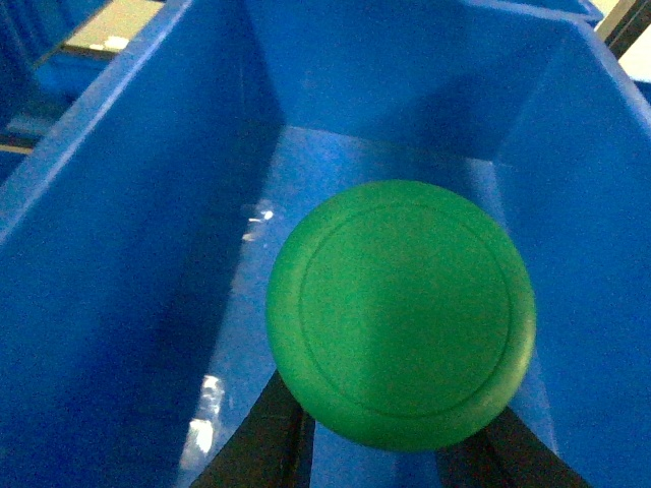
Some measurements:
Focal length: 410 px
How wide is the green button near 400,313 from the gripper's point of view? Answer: 1.7 inches.
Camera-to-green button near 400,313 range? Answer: 2.5 inches.
